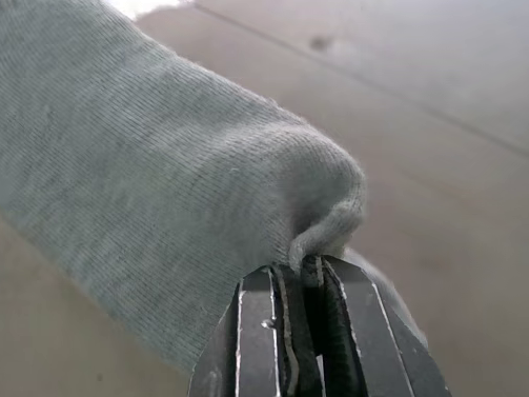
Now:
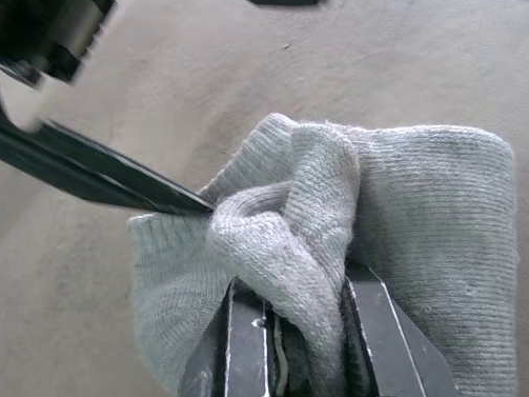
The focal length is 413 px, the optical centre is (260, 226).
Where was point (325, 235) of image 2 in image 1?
moved
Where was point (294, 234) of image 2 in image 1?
moved
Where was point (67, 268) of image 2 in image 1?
out of view
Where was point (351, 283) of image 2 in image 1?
on the gripper
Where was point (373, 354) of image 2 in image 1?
on the gripper
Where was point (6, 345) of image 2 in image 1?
out of view
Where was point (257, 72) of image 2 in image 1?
hidden
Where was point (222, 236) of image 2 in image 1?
moved
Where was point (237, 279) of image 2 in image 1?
on the gripper
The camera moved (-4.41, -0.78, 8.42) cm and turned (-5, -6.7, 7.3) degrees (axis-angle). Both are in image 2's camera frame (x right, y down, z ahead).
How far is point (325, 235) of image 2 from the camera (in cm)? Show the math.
Match in image 1: it moved, so can't triangulate
Depth ≈ 8.4 cm
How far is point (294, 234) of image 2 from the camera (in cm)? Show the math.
Match in image 1: it moved, so can't triangulate
Depth ≈ 8.4 cm
